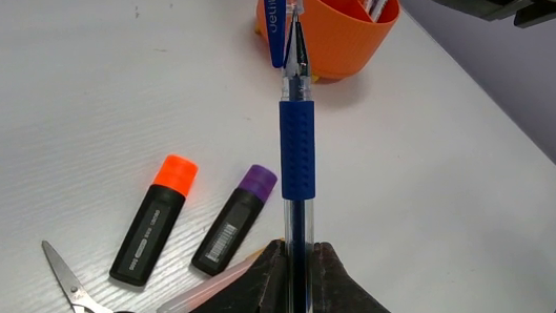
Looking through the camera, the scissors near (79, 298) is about 0.25 m away.
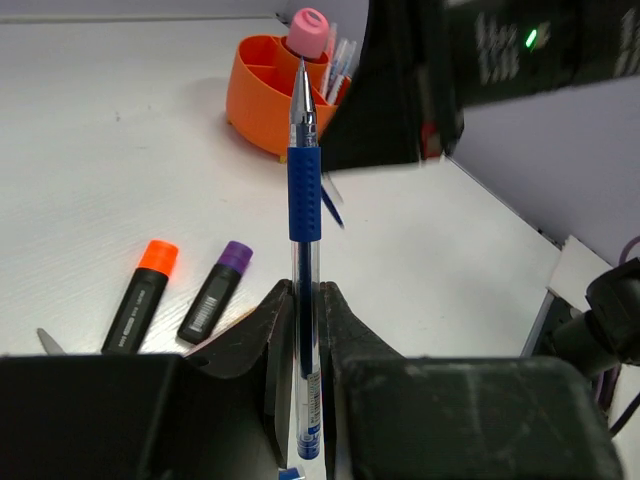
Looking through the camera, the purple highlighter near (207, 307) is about 0.32 m away.
